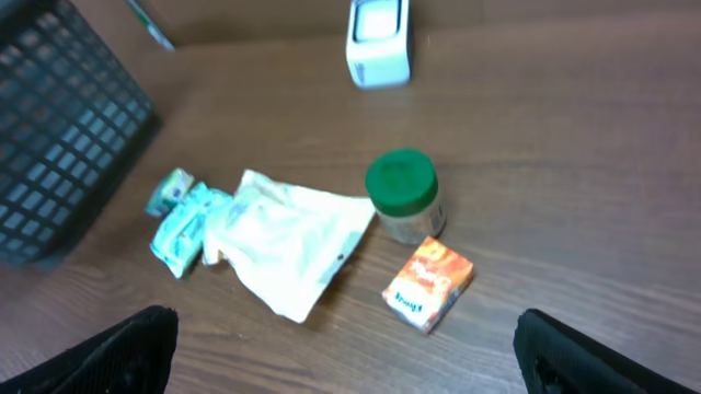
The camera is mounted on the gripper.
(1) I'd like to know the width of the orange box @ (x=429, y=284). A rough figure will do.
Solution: around 5 cm
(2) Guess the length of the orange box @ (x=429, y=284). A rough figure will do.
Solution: around 8 cm
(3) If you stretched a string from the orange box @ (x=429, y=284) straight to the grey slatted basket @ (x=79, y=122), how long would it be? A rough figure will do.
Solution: around 58 cm
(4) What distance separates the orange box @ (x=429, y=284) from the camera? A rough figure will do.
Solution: around 32 cm
